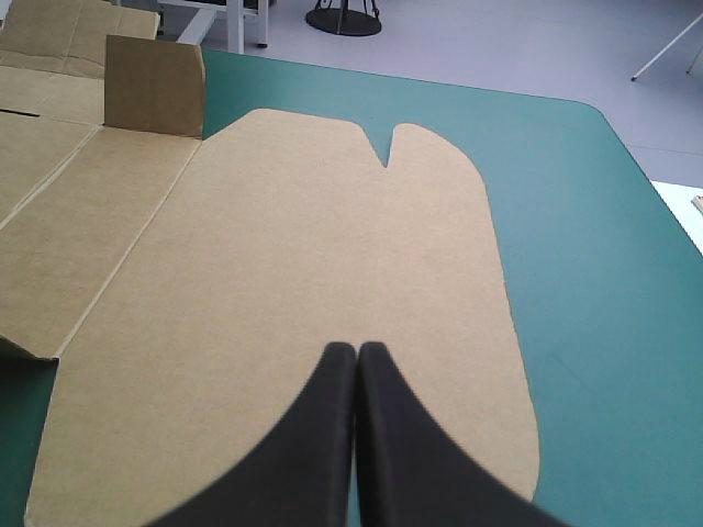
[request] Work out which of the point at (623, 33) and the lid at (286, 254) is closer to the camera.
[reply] The lid at (286, 254), I think.
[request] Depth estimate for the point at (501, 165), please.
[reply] Close to 22.7 inches.
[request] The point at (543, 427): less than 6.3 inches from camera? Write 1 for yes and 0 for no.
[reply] 0
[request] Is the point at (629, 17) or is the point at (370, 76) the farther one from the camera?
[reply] The point at (629, 17) is farther.
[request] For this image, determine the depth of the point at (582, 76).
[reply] Maybe 109.3 inches.
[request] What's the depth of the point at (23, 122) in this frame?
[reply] Approximately 20.0 inches.
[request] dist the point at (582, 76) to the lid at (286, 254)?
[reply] Approximately 109.8 inches.
